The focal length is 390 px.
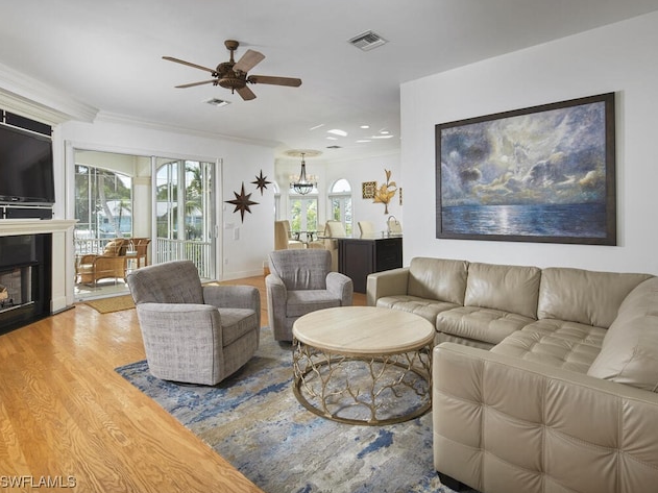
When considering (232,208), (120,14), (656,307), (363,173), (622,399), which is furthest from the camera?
(363,173)

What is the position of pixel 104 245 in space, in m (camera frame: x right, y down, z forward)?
(-3.71, -0.02, 6.40)

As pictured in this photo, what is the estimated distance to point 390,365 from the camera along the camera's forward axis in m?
3.03

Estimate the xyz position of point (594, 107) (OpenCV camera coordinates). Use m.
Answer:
(2.14, -1.11, 3.10)

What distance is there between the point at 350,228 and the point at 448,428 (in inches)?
348

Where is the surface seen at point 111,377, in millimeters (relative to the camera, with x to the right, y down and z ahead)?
(-1632, 983, 2898)

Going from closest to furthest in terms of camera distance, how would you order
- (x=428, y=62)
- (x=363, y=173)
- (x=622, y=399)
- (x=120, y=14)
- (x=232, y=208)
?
(x=622, y=399) → (x=120, y=14) → (x=428, y=62) → (x=232, y=208) → (x=363, y=173)

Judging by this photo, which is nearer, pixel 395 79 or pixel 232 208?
pixel 395 79

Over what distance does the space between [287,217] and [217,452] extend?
9.19m

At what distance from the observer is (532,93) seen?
3441 millimetres

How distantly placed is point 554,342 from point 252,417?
74.5 inches

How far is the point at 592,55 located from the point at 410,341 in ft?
9.26

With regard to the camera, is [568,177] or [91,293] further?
[91,293]

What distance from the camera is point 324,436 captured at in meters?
2.11

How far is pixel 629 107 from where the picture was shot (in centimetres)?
298

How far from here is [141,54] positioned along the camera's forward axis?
11.6ft

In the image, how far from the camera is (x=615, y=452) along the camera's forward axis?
4.14ft

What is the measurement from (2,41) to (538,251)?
16.4ft

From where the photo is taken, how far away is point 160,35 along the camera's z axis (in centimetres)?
318

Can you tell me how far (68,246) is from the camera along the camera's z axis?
17.3 ft

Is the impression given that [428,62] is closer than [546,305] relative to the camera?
No

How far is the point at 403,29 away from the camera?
3106mm

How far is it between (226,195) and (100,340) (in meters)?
3.94
